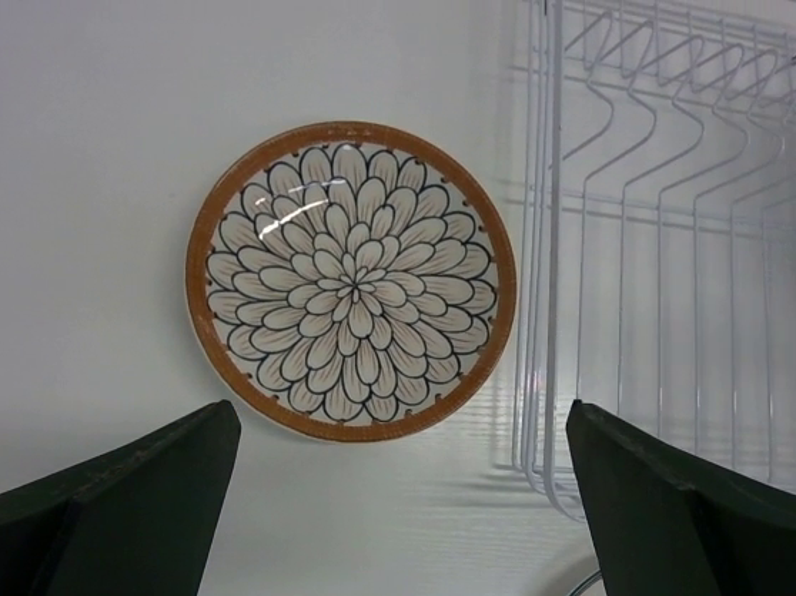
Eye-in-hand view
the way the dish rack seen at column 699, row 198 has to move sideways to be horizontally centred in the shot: left.
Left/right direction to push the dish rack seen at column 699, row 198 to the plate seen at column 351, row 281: left.
